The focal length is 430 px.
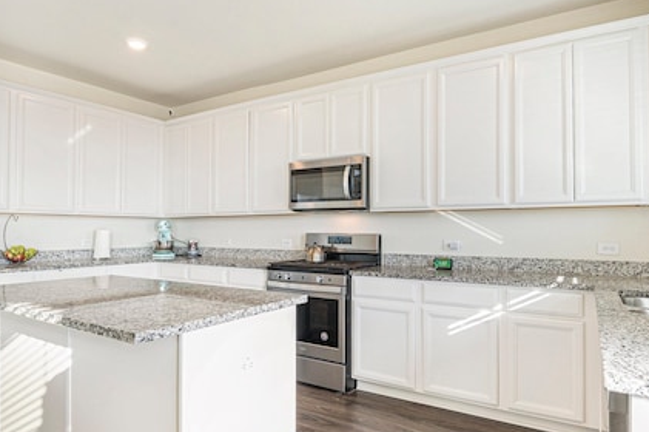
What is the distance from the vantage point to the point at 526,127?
2.90 m

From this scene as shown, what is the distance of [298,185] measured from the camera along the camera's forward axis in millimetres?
3880

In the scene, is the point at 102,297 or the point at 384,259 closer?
the point at 102,297

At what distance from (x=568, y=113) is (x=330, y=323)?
2.17m

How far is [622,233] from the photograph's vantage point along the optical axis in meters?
2.84

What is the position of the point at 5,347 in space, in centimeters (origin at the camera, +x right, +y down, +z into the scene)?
(-153, 64, 205)

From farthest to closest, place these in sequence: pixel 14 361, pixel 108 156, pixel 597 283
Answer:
pixel 108 156
pixel 597 283
pixel 14 361

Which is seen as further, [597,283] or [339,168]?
[339,168]

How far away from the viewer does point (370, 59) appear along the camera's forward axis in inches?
155

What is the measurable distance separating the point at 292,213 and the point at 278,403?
8.29ft

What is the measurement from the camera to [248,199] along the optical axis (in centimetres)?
427

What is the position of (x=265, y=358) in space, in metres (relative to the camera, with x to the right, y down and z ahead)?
(-0.25, 0.60, 1.77)

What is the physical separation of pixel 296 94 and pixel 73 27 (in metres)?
1.78

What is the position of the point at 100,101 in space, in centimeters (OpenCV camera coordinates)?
(-240, -122, 469)

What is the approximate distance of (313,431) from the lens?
8.38 feet

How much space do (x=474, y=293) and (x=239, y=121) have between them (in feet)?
9.26

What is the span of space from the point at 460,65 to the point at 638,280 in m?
1.85

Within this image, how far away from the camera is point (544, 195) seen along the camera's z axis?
284 cm

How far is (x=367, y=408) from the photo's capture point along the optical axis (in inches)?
115

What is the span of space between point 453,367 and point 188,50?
325cm

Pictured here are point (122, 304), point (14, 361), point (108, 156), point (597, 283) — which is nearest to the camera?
point (122, 304)

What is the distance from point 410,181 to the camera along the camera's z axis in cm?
335

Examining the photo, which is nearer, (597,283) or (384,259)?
(597,283)
